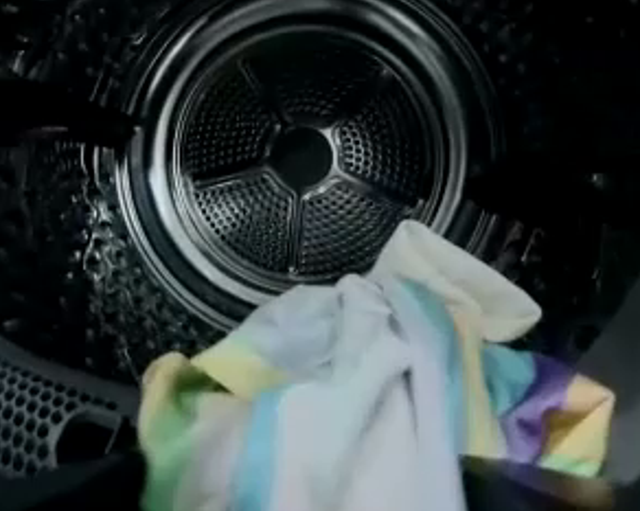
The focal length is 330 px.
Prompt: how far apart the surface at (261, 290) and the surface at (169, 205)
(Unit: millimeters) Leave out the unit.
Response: 193

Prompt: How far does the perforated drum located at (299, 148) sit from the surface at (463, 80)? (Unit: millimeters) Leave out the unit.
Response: 251

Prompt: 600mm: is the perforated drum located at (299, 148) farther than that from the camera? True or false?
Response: false

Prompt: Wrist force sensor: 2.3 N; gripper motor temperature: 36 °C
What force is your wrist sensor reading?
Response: 2.3 N

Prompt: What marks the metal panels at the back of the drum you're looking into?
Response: They're covered in rows of small round dots.

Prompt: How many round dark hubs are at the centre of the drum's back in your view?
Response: There is one round dark hub at the centre.

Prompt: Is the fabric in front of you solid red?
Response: No, it's mostly white with patches of colours such as green, yellow, blue and purple.

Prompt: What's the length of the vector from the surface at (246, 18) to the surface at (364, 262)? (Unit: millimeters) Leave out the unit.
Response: 396

